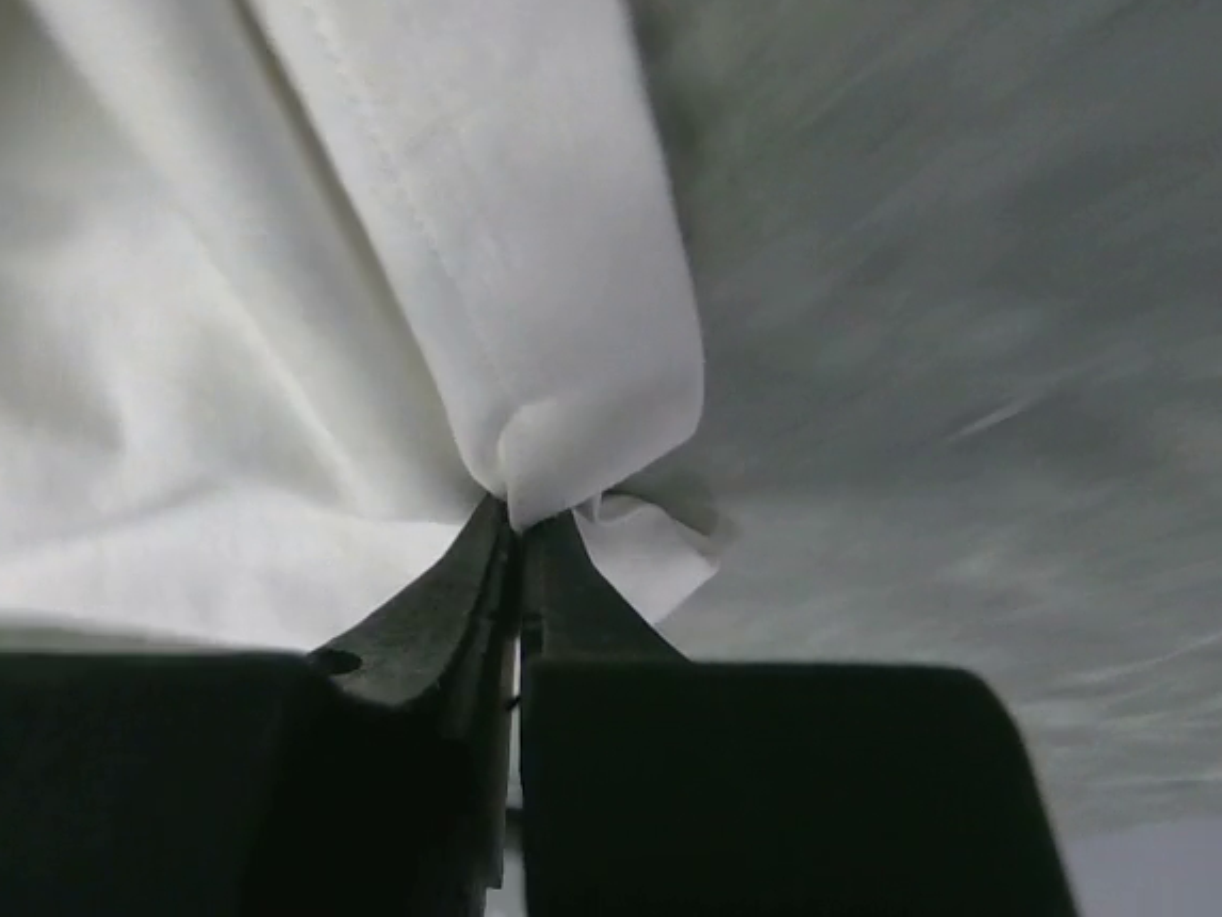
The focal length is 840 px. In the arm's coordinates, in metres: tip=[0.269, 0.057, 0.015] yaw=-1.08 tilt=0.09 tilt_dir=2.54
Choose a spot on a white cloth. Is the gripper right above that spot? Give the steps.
White cloth: pixel (291, 265)
Spot straight below the gripper: (528, 496)
Error right in the picture: about -0.028 m
Error up in the picture: about 0.055 m
Picture right, in the arm's axes = (cos(yaw), sin(yaw)) = (cos(-1.08), sin(-1.08)) = (0.471, -0.882)
Picture up, in the arm's axes = (-sin(yaw), cos(yaw)) = (0.882, 0.471)
Move = error right * picture right + error up * picture up = -0.028 * (0.471, -0.882) + 0.055 * (0.882, 0.471) = (0.035, 0.051) m
Target = tip + move = (0.269, 0.057) + (0.035, 0.051) = (0.304, 0.108) m
Length of the move = sqrt(0.035^2 + 0.051^2) = 0.062 m
Lined up (within 0.02 m)? 0.062 >= 0.02, so no
